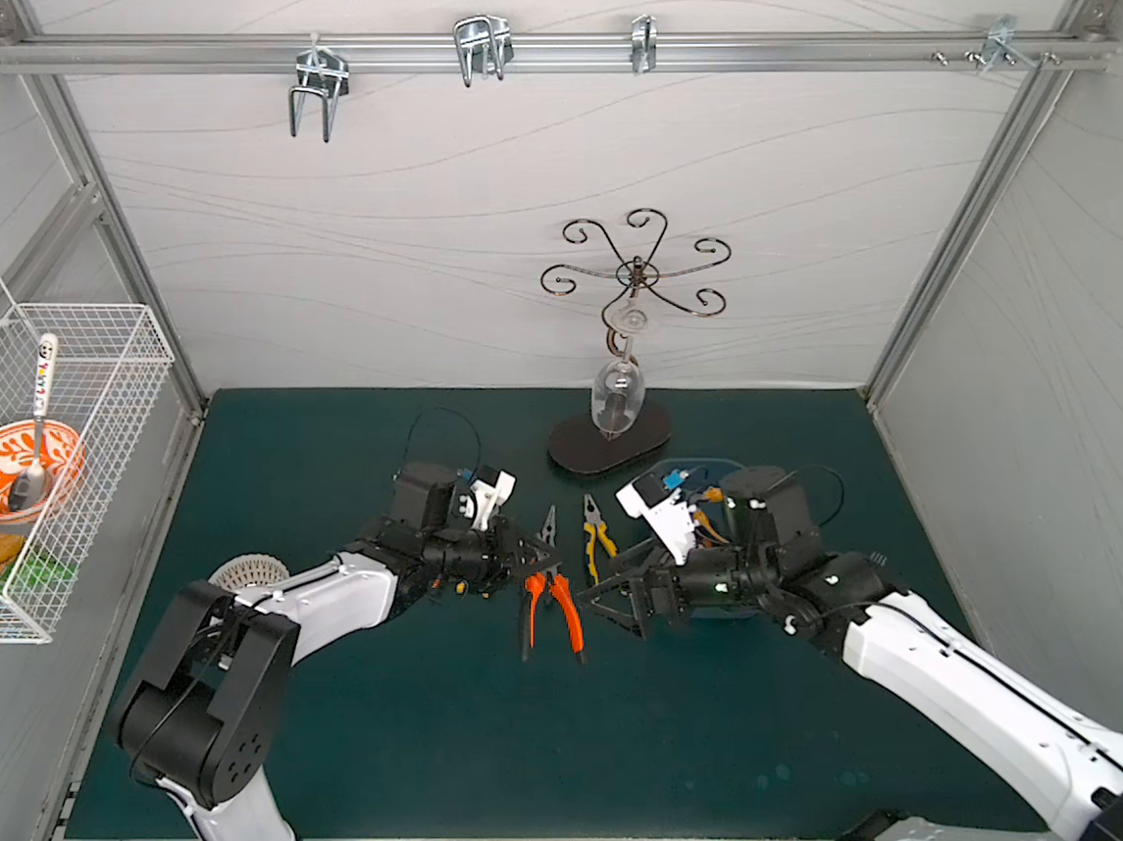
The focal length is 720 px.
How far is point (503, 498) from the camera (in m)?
0.867
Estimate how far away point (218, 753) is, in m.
0.467
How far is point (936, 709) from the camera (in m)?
0.507
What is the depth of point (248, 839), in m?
0.585
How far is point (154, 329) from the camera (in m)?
0.799
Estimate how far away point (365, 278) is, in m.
1.101
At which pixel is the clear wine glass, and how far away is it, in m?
(619, 392), 0.980 m
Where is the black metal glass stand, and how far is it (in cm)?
(579, 449), 115.2 cm
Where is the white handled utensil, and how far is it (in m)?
(38, 474), 0.684 m
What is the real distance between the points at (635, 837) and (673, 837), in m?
0.043
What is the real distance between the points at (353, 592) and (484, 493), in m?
0.273
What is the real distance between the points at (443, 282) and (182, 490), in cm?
51.9
